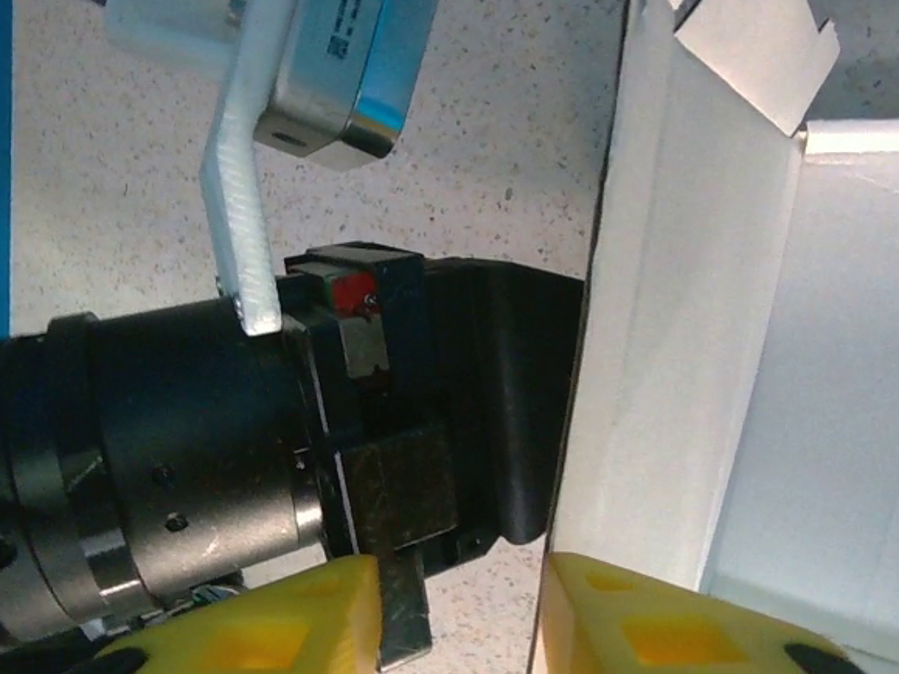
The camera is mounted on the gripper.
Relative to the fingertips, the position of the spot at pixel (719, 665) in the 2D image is lower.
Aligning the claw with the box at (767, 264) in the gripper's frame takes 116 millimeters right and 4 millimeters up.
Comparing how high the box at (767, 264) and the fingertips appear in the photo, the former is higher.
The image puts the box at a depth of 225 millimeters.
